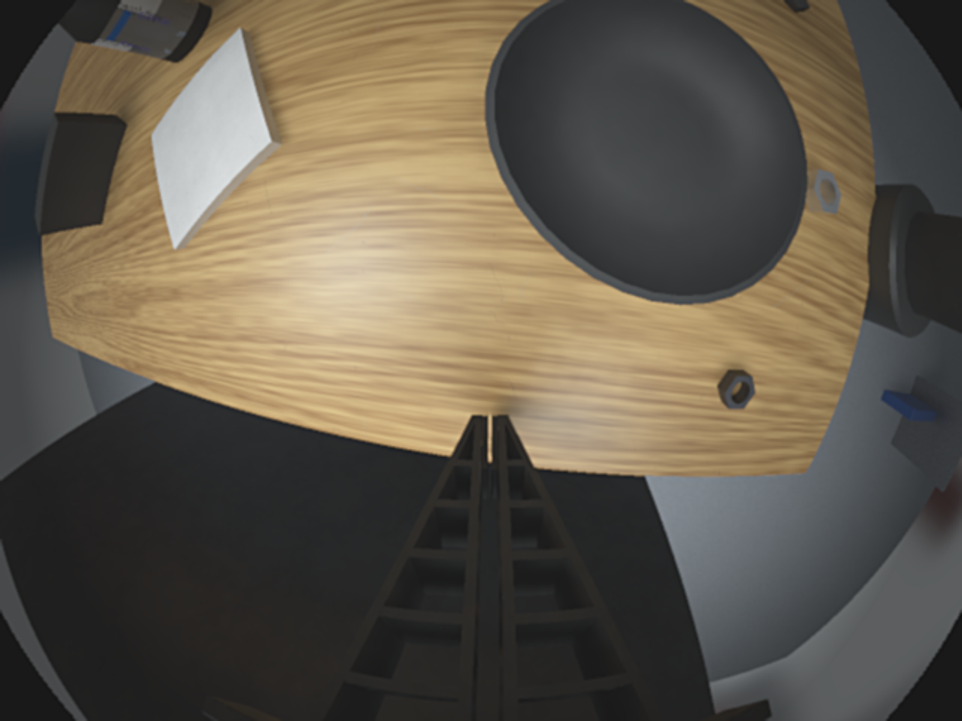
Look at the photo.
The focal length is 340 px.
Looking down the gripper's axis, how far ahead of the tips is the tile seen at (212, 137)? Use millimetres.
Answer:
49 mm
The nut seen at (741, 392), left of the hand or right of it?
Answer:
Right
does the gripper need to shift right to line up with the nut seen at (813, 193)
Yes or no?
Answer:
Yes
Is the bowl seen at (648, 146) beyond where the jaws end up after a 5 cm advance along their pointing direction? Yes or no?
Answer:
No
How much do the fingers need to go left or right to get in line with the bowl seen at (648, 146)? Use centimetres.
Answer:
Right by 5.8 cm
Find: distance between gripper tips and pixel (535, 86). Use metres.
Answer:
0.132 m
